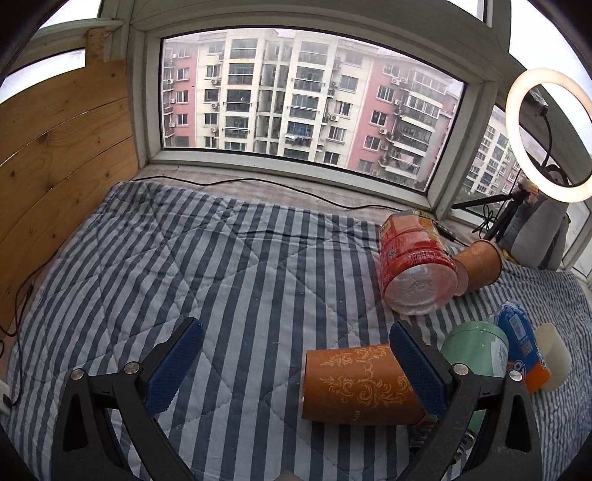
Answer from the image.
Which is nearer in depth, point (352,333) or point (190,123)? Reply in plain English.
Looking at point (352,333) and point (190,123), the camera sits closer to point (352,333).
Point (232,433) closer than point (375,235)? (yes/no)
yes
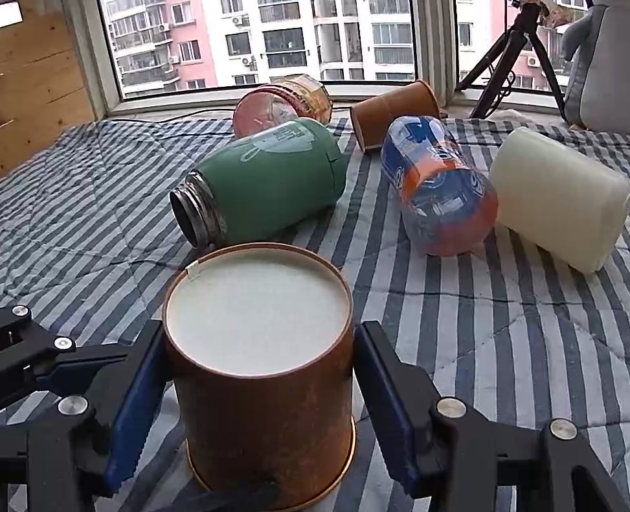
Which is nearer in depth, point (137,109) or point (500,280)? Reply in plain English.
Looking at point (137,109) and point (500,280), the camera sits closer to point (500,280).
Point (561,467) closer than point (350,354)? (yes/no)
yes
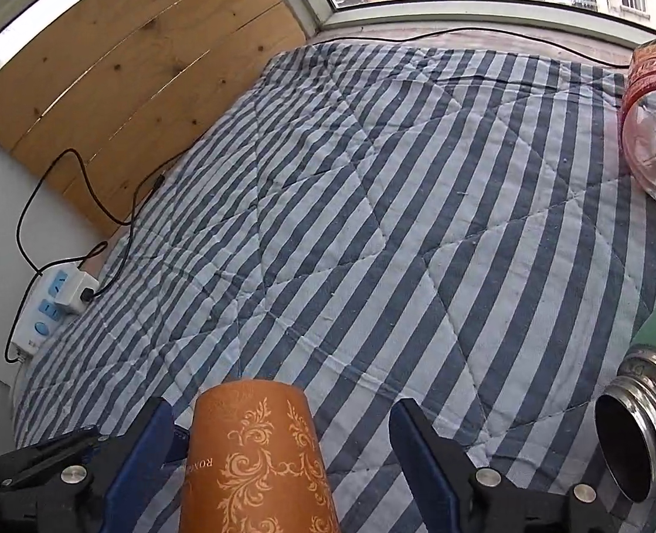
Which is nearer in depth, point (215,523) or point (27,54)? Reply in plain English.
Looking at point (215,523) and point (27,54), the camera sits closer to point (215,523).
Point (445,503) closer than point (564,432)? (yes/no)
yes
